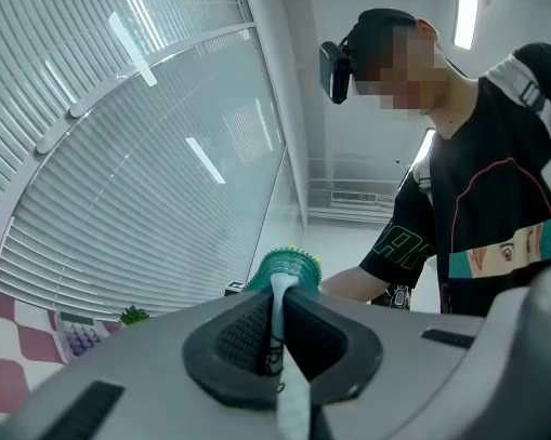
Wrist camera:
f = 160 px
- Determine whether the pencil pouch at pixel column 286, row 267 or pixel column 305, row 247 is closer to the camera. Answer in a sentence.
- I'd say the pencil pouch at pixel column 286, row 267.
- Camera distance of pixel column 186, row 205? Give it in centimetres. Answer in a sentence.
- It's about 53.9 centimetres away.
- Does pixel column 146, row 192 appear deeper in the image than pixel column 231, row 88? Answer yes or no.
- No.
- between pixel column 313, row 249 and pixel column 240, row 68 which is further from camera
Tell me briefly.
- Pixel column 313, row 249, by depth.
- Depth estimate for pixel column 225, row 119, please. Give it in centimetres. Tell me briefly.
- Estimated at 65.5 centimetres.
